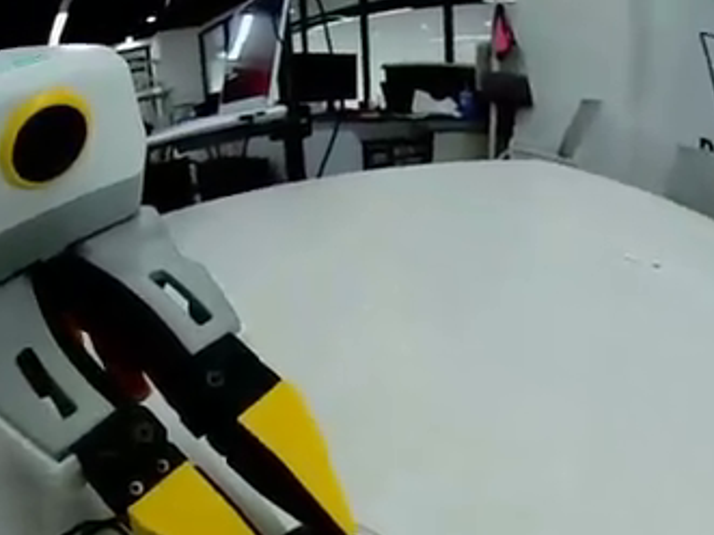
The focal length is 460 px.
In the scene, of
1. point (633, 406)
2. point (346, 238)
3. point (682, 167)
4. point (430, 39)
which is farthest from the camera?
point (430, 39)

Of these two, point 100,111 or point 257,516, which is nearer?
point 100,111

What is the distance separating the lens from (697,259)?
0.452 m

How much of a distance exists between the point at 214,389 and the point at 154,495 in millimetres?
35

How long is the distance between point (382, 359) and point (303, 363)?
4.2cm

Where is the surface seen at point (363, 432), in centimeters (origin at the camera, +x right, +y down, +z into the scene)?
(0.3, 7.0, 18.5)

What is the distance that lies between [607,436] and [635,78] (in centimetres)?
202.9

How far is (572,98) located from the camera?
1858 mm

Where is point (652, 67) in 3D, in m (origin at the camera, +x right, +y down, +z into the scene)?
(1.233, -0.964, 1.540)

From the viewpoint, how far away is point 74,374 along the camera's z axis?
0.101 metres

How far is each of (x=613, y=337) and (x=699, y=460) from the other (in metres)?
0.111

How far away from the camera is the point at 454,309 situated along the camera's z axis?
0.949 feet

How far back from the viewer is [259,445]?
11.3 centimetres

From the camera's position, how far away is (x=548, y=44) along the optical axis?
6.174 feet

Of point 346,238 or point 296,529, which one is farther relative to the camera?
point 346,238

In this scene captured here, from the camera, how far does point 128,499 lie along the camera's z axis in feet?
0.283

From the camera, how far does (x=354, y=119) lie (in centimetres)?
188.9

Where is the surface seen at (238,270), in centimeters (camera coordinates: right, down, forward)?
(-9.1, 0.0, 34.8)

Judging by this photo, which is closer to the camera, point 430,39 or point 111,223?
point 111,223

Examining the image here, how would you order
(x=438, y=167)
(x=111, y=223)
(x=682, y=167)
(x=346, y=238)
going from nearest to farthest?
(x=111, y=223), (x=346, y=238), (x=438, y=167), (x=682, y=167)

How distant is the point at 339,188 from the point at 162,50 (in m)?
3.693

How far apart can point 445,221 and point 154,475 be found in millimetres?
414

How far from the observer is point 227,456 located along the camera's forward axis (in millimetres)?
123
